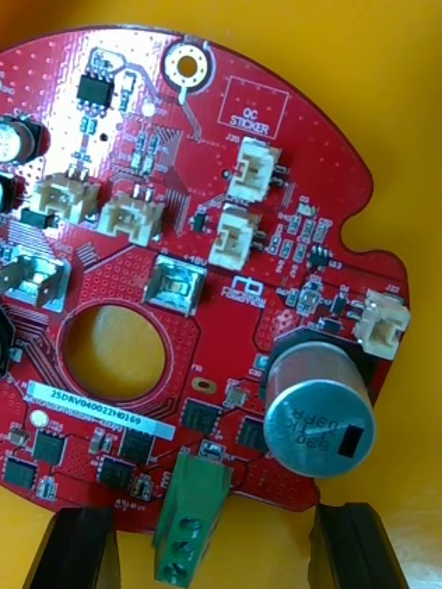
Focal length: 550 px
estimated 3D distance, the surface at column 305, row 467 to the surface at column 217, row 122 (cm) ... 5.3
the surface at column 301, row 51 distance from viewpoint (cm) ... 9.4
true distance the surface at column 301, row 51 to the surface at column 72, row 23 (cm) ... 4.1
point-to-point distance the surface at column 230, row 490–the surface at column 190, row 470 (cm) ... 1.0
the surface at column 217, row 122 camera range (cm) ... 8.4
